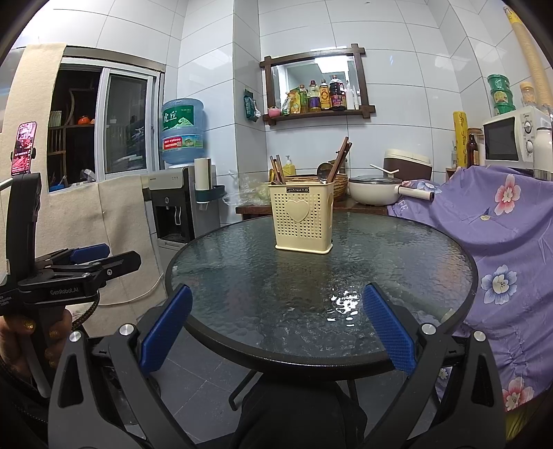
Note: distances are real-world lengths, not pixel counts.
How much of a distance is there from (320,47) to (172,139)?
4.016 ft

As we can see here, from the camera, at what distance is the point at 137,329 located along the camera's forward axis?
66mm

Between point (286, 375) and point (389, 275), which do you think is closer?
point (286, 375)

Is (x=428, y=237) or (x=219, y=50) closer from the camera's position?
(x=428, y=237)

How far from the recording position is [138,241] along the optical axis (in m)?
1.073

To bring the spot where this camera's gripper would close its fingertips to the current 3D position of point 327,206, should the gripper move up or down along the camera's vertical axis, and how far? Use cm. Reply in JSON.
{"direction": "up", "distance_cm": 7.2}

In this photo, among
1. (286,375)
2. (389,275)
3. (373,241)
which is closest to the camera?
(286,375)

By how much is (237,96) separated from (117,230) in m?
1.049

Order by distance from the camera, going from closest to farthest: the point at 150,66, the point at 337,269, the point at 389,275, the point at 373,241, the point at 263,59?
the point at 389,275
the point at 337,269
the point at 373,241
the point at 150,66
the point at 263,59

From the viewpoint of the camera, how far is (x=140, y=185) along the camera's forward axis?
1076 mm

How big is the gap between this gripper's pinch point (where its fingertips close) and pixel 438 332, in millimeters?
96

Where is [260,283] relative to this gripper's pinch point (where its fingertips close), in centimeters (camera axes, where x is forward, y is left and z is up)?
(24.3, 3.0, -7.1)

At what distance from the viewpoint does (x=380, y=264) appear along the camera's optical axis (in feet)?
1.287

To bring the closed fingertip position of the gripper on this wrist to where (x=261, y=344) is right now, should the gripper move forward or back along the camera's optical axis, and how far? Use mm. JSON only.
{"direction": "forward", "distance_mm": 92}

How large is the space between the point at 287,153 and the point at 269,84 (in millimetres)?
556

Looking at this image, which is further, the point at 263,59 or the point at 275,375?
the point at 263,59

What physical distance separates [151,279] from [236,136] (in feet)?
3.375

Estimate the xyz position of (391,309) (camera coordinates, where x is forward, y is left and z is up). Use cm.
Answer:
(8.2, -5.3, -4.0)

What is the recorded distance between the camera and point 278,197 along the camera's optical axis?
0.482 m

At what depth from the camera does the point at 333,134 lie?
51.49 inches

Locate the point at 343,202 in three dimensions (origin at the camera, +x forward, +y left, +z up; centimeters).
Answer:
(107.7, -34.9, 11.0)

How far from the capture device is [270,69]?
130.1 cm

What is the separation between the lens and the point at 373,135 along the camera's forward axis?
120.7 centimetres

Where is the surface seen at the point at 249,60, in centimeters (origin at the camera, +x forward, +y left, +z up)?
(117.8, 18.9, 115.4)

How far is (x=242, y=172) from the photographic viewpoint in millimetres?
1233

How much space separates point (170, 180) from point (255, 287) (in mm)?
912

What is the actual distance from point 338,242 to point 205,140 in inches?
42.31
